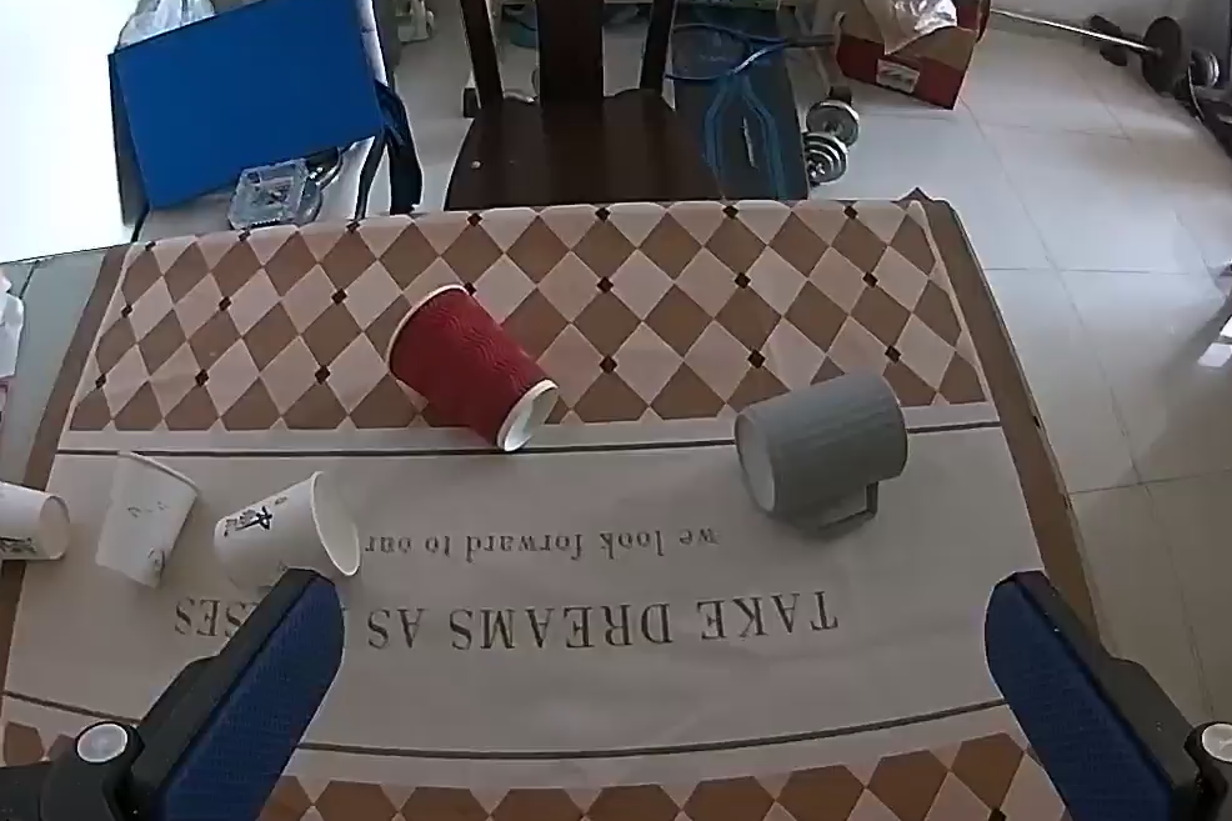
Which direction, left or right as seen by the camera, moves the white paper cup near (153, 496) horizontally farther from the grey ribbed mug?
left
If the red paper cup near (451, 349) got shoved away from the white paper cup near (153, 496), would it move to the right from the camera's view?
yes
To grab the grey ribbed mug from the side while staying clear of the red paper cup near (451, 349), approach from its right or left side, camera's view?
right
